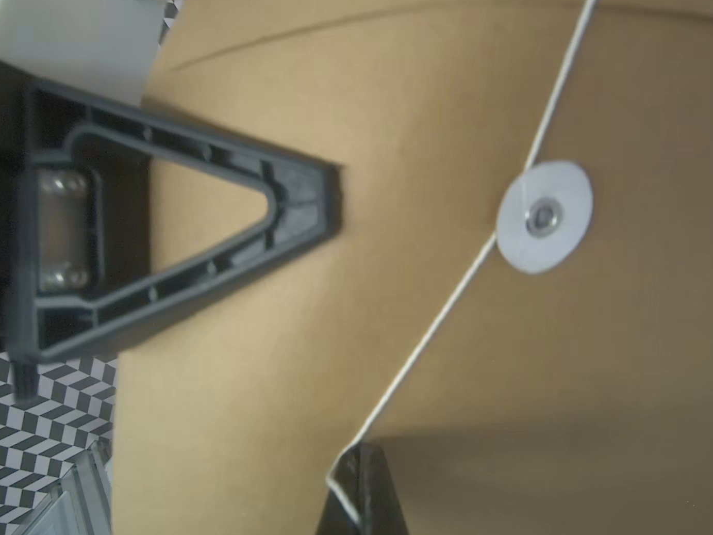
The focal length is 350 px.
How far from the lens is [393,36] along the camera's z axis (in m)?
0.074

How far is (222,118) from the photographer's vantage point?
8.4cm

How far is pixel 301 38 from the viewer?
3.16 inches

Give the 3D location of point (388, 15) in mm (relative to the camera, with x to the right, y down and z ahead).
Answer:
(7, -50, 74)

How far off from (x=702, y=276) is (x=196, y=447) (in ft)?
0.427

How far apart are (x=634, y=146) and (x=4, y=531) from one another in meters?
0.798

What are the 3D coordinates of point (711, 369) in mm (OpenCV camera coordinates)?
(84, 23, 87)

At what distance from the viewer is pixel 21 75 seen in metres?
0.079

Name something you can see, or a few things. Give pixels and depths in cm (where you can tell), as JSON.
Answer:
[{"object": "white string", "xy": [433, 327]}, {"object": "white disc", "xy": [544, 216], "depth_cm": 7.7}]

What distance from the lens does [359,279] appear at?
0.276 feet

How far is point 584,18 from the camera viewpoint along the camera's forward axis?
7.1 cm

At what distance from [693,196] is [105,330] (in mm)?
137

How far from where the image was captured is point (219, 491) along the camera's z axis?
9.5 centimetres

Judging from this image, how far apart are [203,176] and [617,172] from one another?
0.093 meters

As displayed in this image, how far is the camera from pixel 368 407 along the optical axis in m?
0.091
